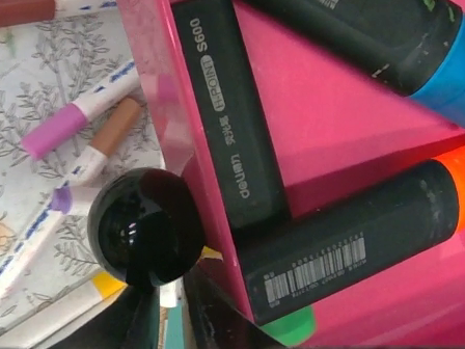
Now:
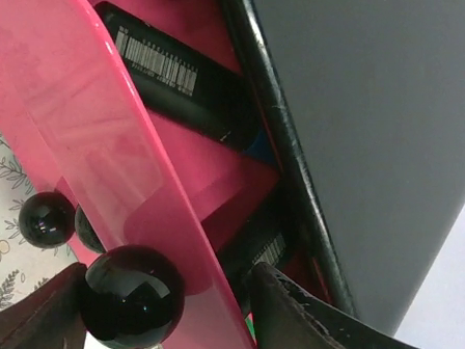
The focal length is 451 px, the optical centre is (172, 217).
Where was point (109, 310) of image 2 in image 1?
moved
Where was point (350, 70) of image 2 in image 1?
out of view
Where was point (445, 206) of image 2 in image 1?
out of view
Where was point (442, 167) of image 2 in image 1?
out of view
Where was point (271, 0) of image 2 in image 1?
out of view
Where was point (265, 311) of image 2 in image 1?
on the gripper
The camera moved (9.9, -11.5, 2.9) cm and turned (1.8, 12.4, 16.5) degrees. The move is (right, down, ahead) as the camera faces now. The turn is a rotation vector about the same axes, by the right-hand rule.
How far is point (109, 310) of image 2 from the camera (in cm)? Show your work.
Same point in image 1: it moved, so can't triangulate
Estimated depth ≈ 12.6 cm
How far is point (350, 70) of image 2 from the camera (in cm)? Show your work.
Same point in image 1: out of view, so can't triangulate
Estimated depth ≈ 15.4 cm
